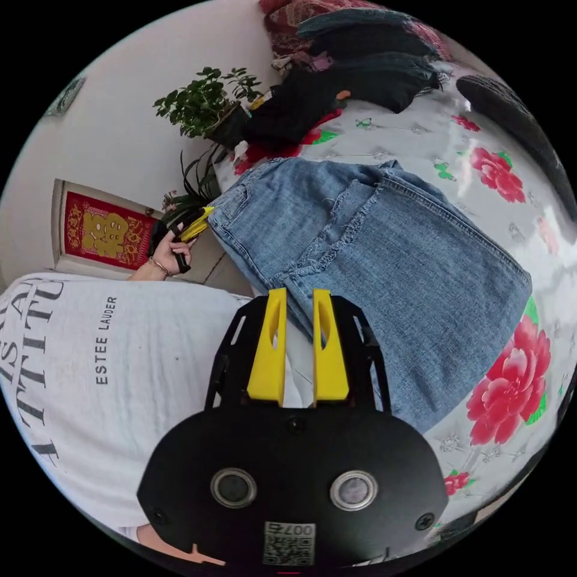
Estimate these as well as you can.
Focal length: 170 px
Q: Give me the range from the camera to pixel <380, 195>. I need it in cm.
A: 20.7 centimetres from the camera.
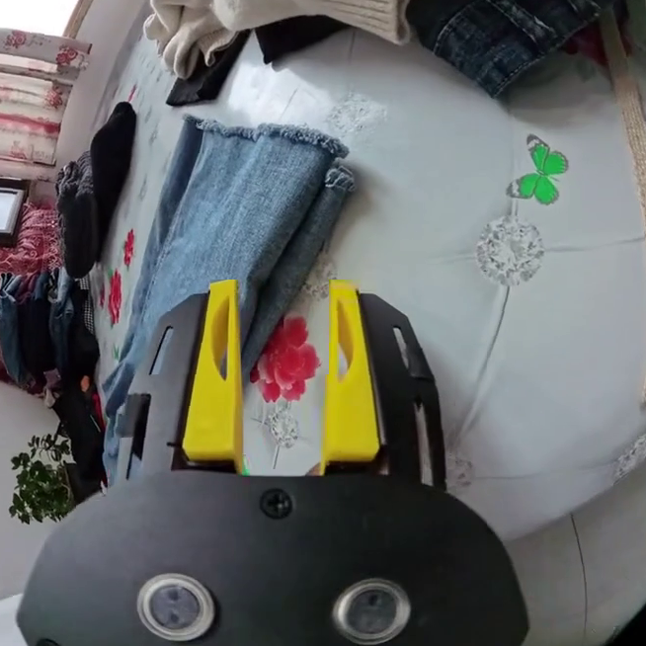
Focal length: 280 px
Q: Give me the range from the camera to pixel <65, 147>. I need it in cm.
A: 90.4 centimetres from the camera.
